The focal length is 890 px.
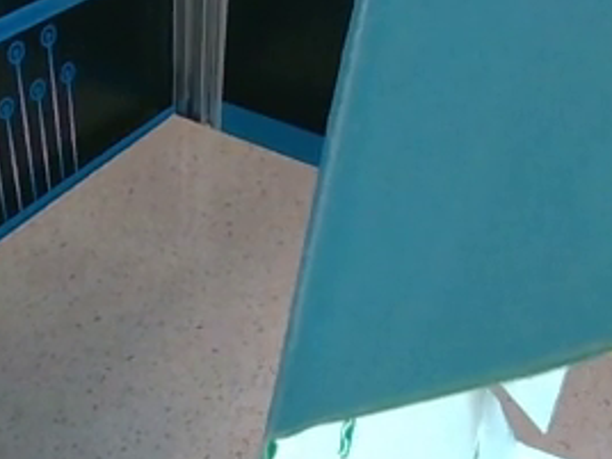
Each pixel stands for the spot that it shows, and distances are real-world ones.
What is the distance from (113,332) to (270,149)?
28.5 centimetres

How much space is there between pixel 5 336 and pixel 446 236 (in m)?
0.59

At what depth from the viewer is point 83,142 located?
0.80 meters

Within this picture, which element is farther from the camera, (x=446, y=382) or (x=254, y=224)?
(x=254, y=224)

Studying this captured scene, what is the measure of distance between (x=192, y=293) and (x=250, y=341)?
0.07 metres

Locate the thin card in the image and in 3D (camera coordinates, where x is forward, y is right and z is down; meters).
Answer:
(510, 115), at (0.084, 0.019, -0.010)

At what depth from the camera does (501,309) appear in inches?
2.91

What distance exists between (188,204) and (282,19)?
0.21 meters

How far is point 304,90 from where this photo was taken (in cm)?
88.3

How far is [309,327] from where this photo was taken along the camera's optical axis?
0.08 m

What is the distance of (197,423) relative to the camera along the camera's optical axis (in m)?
0.57

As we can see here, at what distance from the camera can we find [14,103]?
70.6cm

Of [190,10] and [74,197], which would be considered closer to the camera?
[74,197]

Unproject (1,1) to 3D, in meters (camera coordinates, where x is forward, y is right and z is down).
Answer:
(0.656, -0.220, -0.163)

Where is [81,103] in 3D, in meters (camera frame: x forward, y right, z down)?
(0.782, -0.194, -0.107)

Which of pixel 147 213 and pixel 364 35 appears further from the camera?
pixel 147 213

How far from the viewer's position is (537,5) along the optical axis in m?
0.09

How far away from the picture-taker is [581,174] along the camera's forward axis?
7.7 centimetres
